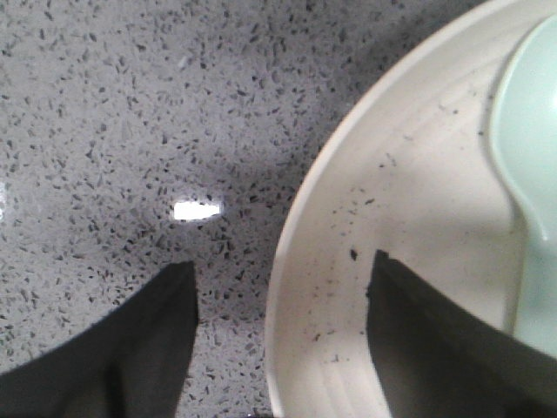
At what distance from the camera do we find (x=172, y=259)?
148 mm

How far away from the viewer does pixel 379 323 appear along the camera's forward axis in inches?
4.39

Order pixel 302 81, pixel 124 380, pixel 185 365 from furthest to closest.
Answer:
pixel 302 81, pixel 185 365, pixel 124 380

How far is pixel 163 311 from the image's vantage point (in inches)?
3.59

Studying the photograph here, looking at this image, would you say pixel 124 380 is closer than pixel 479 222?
Yes

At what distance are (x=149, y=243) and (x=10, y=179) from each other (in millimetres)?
53

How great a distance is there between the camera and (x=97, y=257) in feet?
0.49

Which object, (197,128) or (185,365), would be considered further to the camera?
(197,128)

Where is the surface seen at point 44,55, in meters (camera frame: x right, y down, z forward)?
(-0.078, -0.044, 0.142)

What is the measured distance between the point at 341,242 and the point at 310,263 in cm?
1.3

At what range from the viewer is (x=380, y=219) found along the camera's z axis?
138 millimetres

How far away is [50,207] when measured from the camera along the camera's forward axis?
14.9 cm

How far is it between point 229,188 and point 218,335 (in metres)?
0.05

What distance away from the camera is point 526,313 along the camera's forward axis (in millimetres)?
138

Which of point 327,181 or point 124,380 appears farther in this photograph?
point 327,181

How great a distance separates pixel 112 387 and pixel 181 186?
0.08m

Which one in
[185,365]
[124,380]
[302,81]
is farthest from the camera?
[302,81]

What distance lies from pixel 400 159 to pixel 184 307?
0.08 m

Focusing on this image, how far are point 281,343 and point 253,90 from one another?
0.08 metres

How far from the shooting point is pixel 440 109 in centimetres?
12.7

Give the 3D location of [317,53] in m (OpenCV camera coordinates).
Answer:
(0.012, -0.043, 0.134)

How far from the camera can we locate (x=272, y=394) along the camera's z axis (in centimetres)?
12.0

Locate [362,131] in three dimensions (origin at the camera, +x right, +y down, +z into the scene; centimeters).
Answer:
(2.2, -1.6, 11.5)
